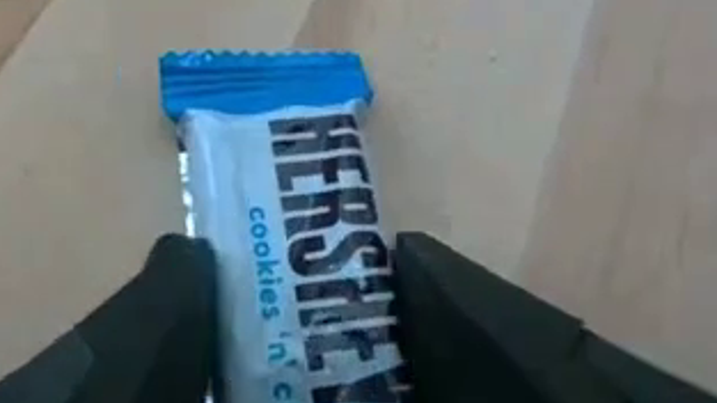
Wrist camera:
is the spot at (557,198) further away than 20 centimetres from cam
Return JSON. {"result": false}
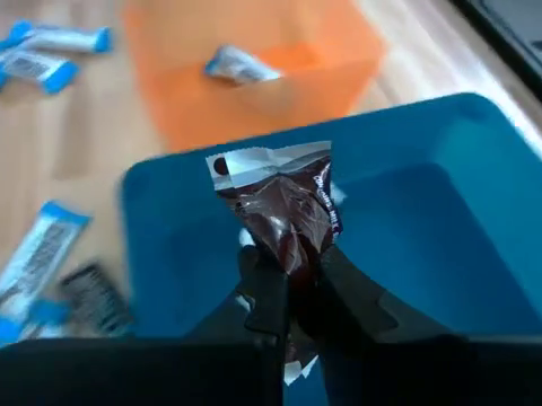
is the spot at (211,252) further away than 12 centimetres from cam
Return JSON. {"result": true}
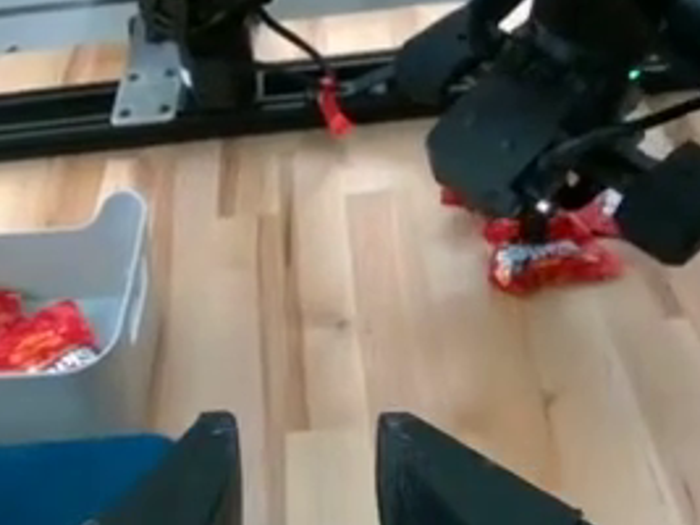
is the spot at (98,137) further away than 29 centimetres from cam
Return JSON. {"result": true}
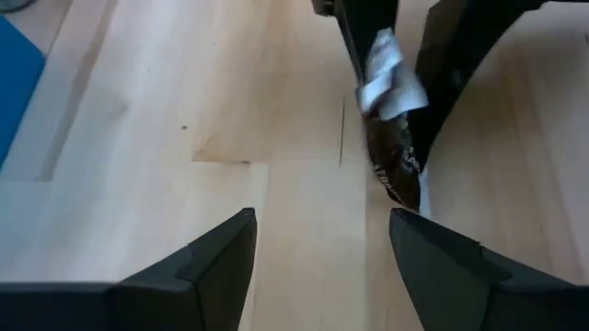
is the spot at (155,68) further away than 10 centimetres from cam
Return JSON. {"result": true}
